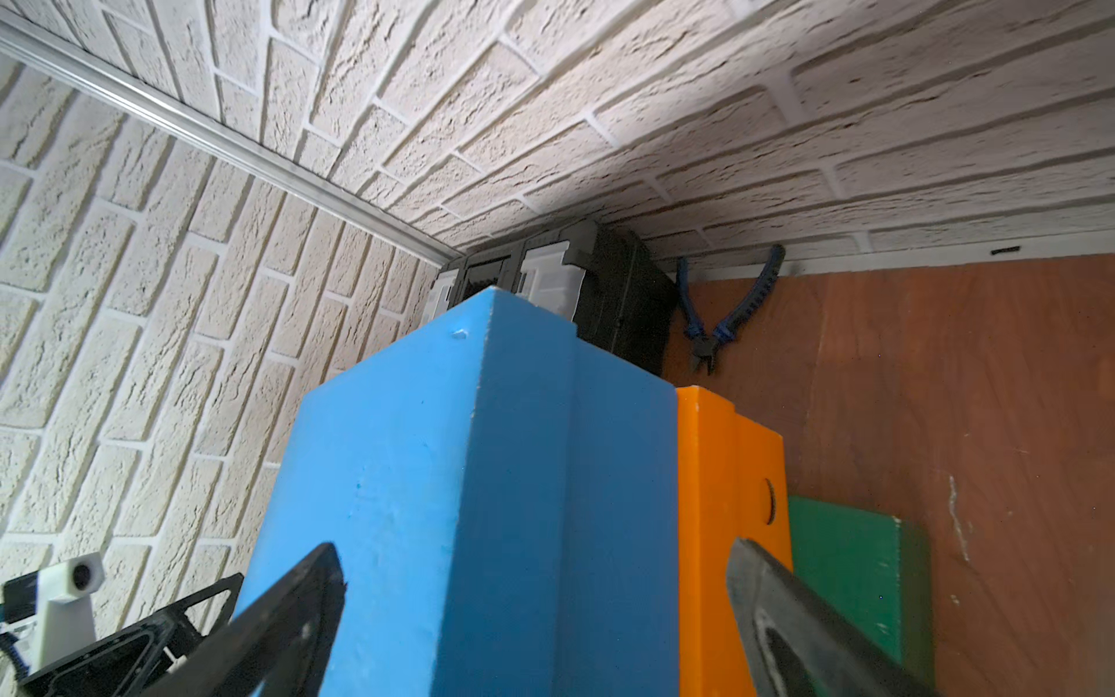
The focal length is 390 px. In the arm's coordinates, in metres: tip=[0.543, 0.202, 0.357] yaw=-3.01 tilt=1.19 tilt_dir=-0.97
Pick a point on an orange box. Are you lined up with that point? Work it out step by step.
Orange box: at (729, 453)
Where the gripper would land if lowered vertically: (832, 575)
Offset right in the image ≈ -0.007 m
Offset up in the image ≈ 0.051 m
Image right, in the arm's axes = (cos(yaw), sin(yaw)) = (cos(-3.01), sin(-3.01)) = (-0.991, -0.131)
Image up, in the arm's axes = (-sin(yaw), cos(yaw)) = (0.131, -0.991)
Move = offset right · image right + offset up · image up = -0.007 · (-0.991, -0.131) + 0.051 · (0.131, -0.991) = (0.014, -0.050) m
New position = tip + move = (0.543, 0.202) + (0.014, -0.050) = (0.557, 0.152) m
Distance to move = √(0.014² + (-0.050)²) = 0.052 m
Lined up (within 0.02 m)? 0.052 ≥ 0.02, so no
